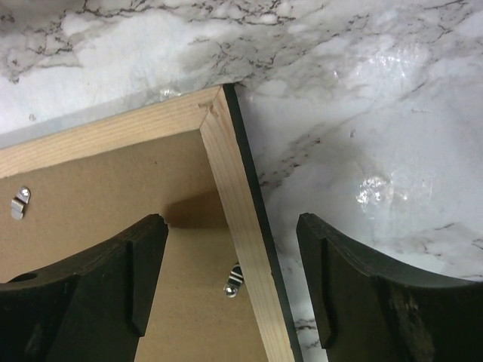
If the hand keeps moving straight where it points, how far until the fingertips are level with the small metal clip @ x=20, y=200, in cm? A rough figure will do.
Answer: 3 cm
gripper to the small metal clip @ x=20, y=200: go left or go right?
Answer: left
